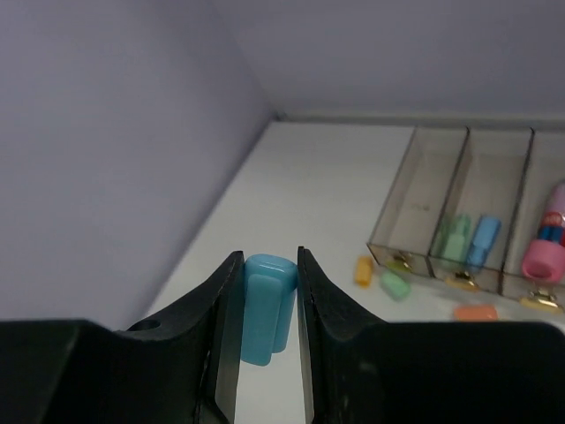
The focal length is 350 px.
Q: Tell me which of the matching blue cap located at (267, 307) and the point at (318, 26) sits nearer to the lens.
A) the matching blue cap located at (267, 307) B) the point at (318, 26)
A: A) the matching blue cap located at (267, 307)
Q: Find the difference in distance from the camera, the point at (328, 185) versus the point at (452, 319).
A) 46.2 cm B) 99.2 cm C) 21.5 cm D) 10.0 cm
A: C) 21.5 cm
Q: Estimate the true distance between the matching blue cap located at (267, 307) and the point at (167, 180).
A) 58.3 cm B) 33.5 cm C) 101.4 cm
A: A) 58.3 cm
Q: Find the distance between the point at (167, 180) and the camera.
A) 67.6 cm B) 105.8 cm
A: A) 67.6 cm
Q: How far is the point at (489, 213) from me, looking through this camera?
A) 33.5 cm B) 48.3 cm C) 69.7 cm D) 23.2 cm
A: B) 48.3 cm
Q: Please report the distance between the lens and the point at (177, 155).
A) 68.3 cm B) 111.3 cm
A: A) 68.3 cm
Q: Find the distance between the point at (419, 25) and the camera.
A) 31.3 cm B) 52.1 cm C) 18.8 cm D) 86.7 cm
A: B) 52.1 cm
